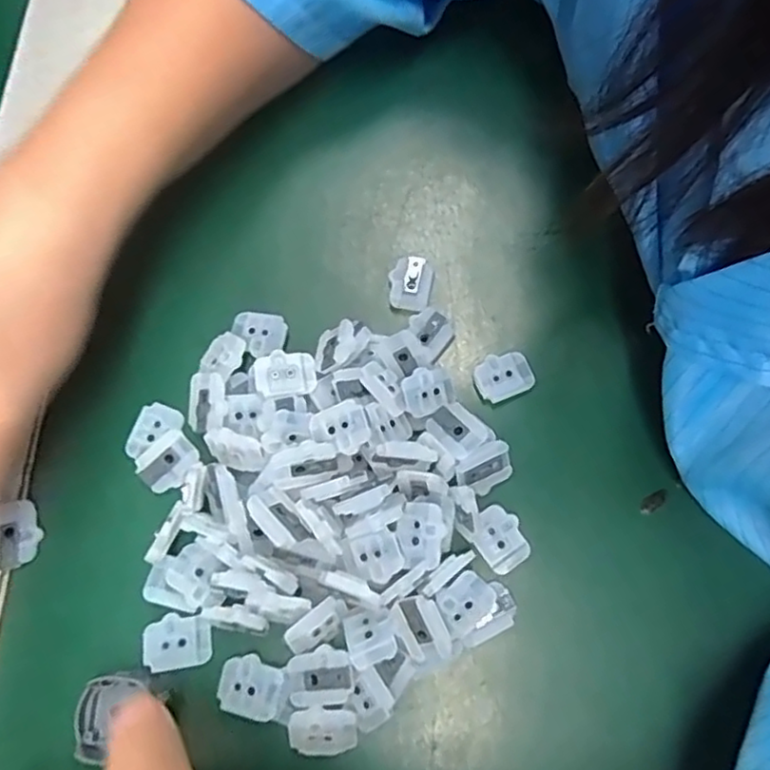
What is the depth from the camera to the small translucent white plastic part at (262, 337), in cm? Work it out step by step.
Edge pixels: (231, 330), (287, 330)
True size across the line of sight ≈ 2.2 cm
Size in the image = 287 - 231 = 56 px
Focal length ≈ 660 px
Distance = focal length × true size / size in the image = 660 × 2.2 / 56 = 25.9 cm
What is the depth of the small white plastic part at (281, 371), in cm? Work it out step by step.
Edge pixels: (253, 374), (316, 374)
True size across the line of sight ≈ 2.3 cm
Size in the image = 316 - 253 = 63 px
Distance = focal length × true size / size in the image = 660 × 2.3 / 63 = 24.1 cm
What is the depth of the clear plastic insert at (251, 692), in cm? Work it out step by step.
Edge pixels: (252, 653), (252, 720)
True size across the line of sight ≈ 2.2 cm
Size in the image = 720 - 653 = 67 px
Distance = focal length × true size / size in the image = 660 × 2.2 / 67 = 21.7 cm
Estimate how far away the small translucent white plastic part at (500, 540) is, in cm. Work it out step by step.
Edge pixels: (480, 511), (521, 563)
True size across the line of sight ≈ 2.3 cm
Size in the image = √((521 - 480)² + (563 - 511)²) = 66 px
Distance = focal length × true size / size in the image = 660 × 2.3 / 66 = 23.0 cm
